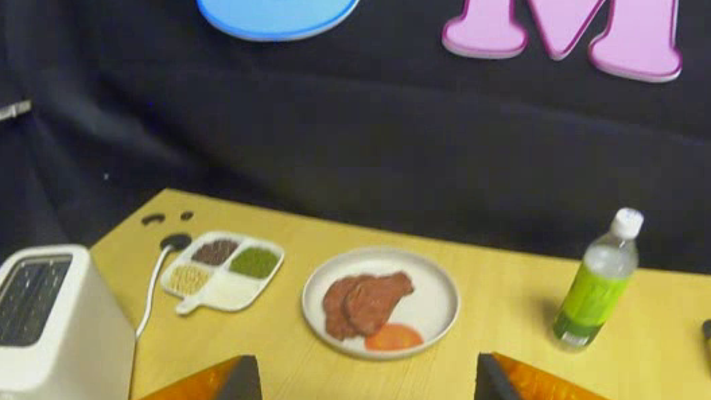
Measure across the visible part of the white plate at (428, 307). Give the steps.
Actual size ≈ 20.7 cm
Edge pixels: (302, 303), (458, 303)
Size in pixels = 458 - 302 = 156 px
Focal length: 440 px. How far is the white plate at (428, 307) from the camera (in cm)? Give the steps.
Distance from the camera = focal length * actual size / size in pixels = 440 * 20.7 / 156 = 58.4 cm
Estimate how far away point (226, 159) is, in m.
0.801
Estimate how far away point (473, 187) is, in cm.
70.3
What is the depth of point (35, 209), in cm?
83.2
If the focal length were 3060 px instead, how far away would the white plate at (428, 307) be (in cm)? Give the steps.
Distance from the camera = focal length * actual size / size in pixels = 3060 * 20.7 / 156 = 406.0 cm
